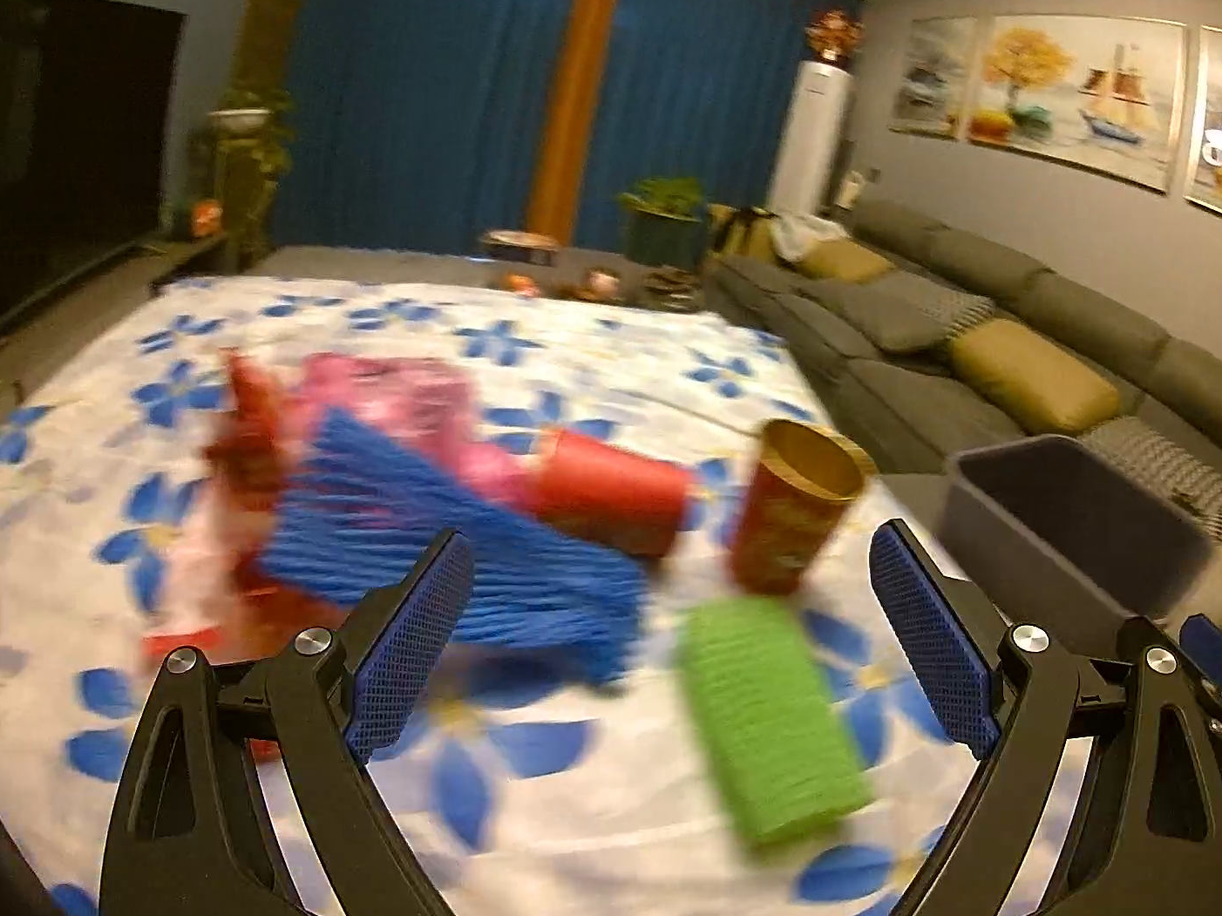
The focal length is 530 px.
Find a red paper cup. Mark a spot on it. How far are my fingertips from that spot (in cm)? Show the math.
Where the fingertips would meet: pixel (673, 528), depth ≈ 13.1 cm
Red paper cup: pixel (614, 497), depth ≈ 25.8 cm
Ahead = object depth − fingertip depth = 25.8 − 13.1 = 12.7 cm
Right of the fingertips ≈ -3.0 cm
Down from the fingertips ≈ 1.8 cm
Total distance = √(ahead² + right² + down²) = √(12.7² + (-3.0)² + 1.8²) = 13.2 cm
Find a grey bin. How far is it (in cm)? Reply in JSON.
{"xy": [1059, 509], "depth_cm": 44.1}
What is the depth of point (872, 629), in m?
0.27
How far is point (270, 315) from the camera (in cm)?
43.3
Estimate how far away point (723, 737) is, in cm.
17.7
